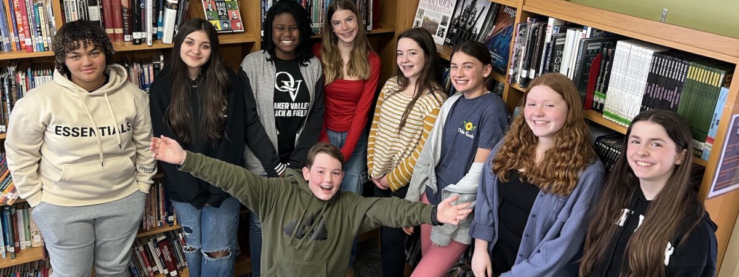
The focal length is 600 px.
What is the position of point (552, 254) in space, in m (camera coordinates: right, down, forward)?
(0.67, 0.42, 2.20)

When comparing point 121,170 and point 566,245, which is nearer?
point 566,245

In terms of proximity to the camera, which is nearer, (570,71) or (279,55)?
(570,71)

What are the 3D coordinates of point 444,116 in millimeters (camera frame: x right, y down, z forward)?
(332, -97, 2668)

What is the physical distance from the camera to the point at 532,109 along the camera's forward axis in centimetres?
221

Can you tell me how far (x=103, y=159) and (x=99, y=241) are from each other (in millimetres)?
398

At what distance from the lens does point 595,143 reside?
2336 mm

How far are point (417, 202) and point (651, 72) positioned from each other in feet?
3.08

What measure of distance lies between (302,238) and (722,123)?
151 cm

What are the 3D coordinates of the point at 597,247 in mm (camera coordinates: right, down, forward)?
(798, 380, 2104)

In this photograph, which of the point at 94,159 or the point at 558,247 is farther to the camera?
the point at 94,159

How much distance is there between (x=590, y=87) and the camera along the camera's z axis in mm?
2311

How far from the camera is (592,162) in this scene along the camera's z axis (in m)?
2.19

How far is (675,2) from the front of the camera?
2320 millimetres

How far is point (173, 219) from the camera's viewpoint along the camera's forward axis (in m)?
3.19

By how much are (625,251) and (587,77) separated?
2.23 feet

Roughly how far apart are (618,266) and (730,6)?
997mm

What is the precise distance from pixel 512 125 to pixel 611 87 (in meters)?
0.39

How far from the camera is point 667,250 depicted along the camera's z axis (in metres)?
1.88

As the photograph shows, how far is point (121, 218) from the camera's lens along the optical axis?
2699mm

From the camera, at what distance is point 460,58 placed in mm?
2551
